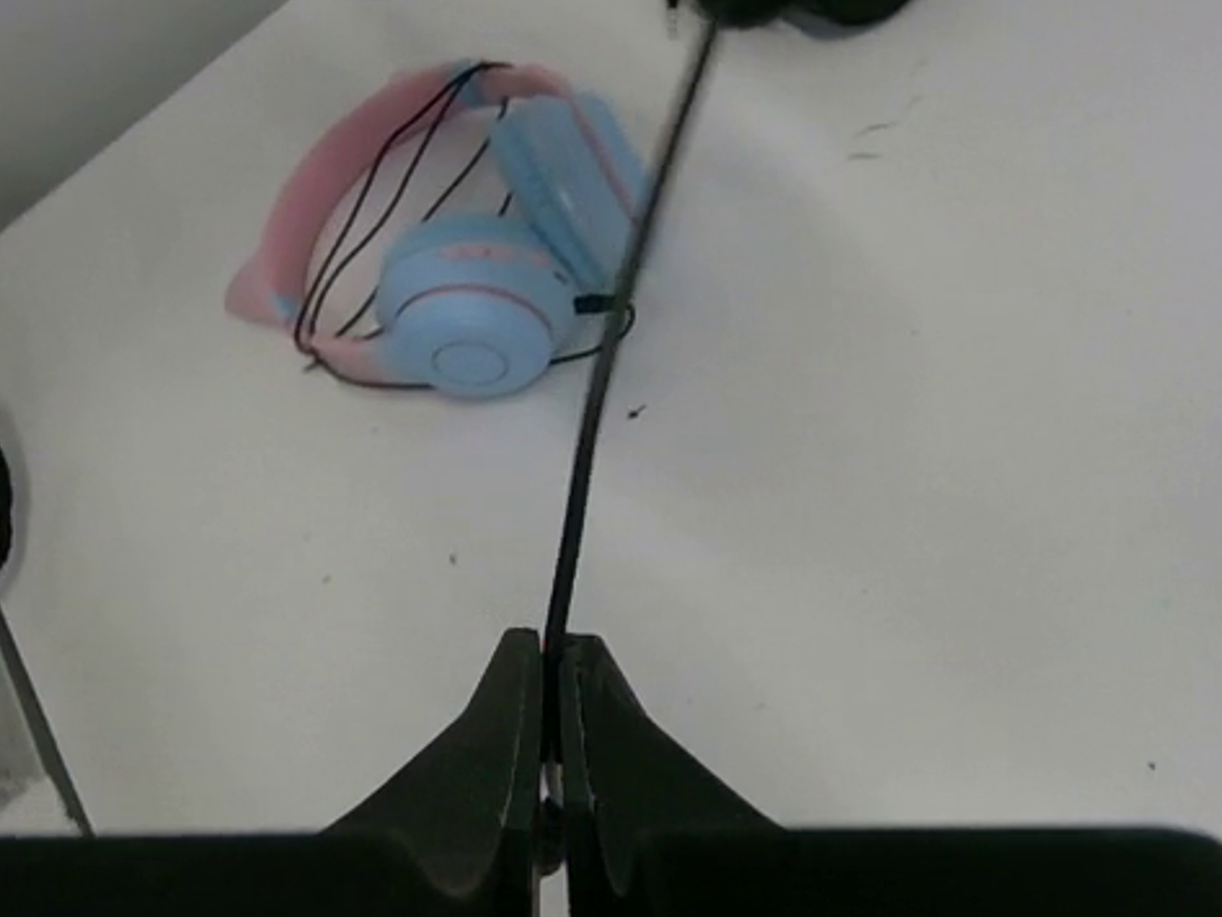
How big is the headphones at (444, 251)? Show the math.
Real size ≈ 17.6 cm
Edge pixels: (371, 387), (543, 71)
Size in the image = √((543 - 371)² + (387 - 71)²) = 360 px
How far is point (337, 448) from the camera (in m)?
0.491
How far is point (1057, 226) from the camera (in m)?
0.427
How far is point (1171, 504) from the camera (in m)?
0.373
